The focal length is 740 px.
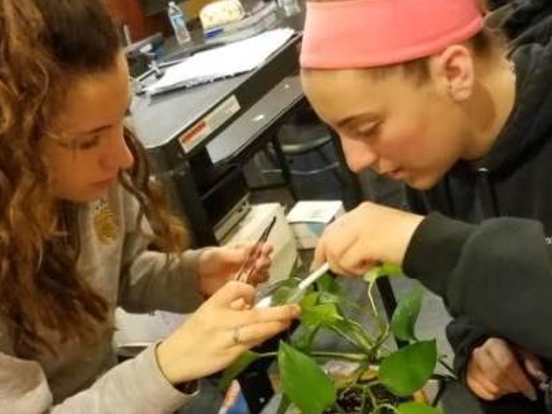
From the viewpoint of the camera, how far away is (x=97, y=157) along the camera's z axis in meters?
1.00

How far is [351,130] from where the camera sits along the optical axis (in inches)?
36.8

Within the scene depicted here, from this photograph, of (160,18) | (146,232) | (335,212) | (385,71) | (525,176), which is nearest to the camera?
(385,71)

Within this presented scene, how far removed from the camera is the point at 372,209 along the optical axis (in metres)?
0.90

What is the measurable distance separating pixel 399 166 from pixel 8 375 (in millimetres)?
568

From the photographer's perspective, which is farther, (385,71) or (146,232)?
(146,232)

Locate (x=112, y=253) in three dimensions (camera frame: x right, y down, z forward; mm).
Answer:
(-279, 79, 1267)

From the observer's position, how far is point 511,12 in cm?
105

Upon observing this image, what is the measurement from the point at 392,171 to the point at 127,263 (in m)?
0.61

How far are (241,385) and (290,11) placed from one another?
175cm

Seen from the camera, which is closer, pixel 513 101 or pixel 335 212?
pixel 513 101

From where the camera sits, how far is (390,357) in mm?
801

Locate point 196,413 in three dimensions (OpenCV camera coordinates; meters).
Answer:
(-0.25, 0.64, 2.31)

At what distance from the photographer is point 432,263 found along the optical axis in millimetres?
797

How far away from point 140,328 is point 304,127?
2089 mm

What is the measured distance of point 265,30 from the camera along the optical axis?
95.4 inches

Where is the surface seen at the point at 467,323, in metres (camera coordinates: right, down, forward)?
(0.26, 0.16, 1.03)

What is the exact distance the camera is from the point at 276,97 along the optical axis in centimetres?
270

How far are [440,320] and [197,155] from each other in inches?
33.7

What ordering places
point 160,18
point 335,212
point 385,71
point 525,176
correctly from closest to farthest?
point 385,71 → point 525,176 → point 335,212 → point 160,18

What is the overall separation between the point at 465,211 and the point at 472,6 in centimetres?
37

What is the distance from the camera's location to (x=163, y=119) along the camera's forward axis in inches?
73.2

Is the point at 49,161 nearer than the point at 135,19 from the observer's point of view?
Yes
